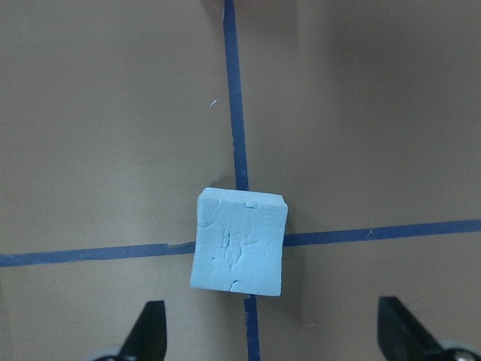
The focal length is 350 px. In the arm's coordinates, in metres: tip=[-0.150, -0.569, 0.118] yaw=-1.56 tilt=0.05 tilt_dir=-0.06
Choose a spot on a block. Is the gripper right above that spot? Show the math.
Block: at (241, 225)
Going straight down, the gripper lands at: (262, 266)
Error right in the image ~ -0.013 m
Error up in the image ~ 0.027 m
Image right, in the arm's axes = (cos(yaw), sin(yaw)) = (cos(-1.56), sin(-1.56)) = (0.011, -1.000)
Image up, in the arm's axes = (-sin(yaw), cos(yaw)) = (1.000, 0.011)
Move = error right * image right + error up * image up = -0.013 * (0.011, -1.000) + 0.027 * (1.000, 0.011) = (0.027, 0.013) m
New position = tip + move = (-0.150, -0.569) + (0.027, 0.013) = (-0.123, -0.556) m
Distance to move = sqrt(0.027**2 + 0.013**2) = 0.030 m
Lined up (within 0.02 m)? 0.030 >= 0.02, so no
